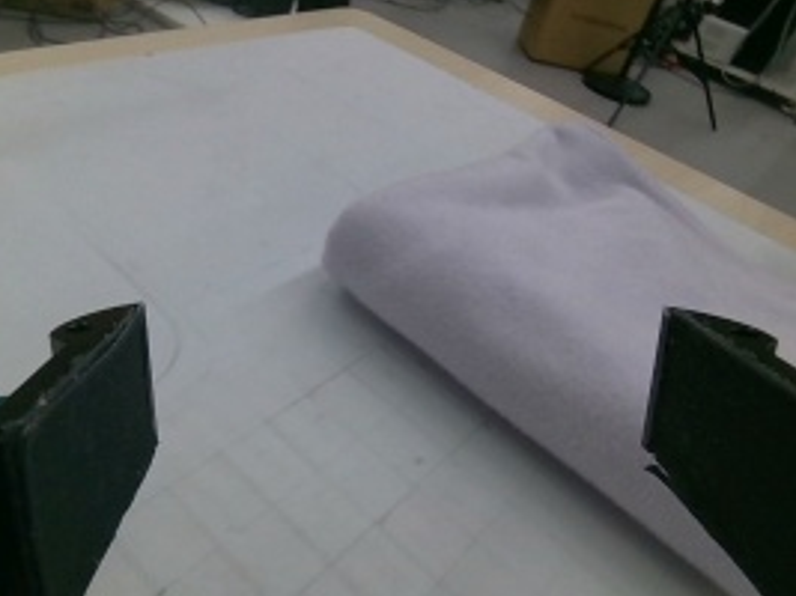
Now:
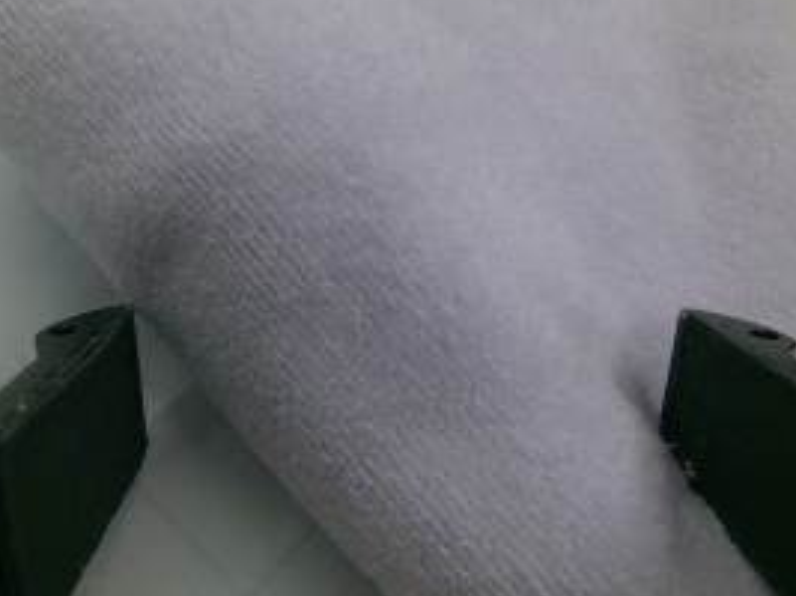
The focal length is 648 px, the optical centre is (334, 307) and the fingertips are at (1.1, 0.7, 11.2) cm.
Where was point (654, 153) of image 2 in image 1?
[614, 268]
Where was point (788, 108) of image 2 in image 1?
[669, 259]
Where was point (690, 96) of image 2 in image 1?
[626, 252]
